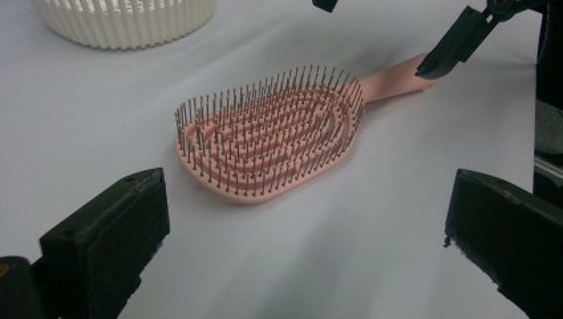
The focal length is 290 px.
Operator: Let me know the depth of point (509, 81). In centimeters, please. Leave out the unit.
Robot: 30
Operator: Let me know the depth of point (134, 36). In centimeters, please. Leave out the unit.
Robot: 22
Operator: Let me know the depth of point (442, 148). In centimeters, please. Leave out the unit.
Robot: 22
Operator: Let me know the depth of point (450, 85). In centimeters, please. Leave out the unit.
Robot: 28
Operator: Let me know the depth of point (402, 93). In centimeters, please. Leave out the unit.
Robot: 26
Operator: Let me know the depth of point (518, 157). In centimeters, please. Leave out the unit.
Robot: 23
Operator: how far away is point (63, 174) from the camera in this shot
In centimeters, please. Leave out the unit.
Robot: 16
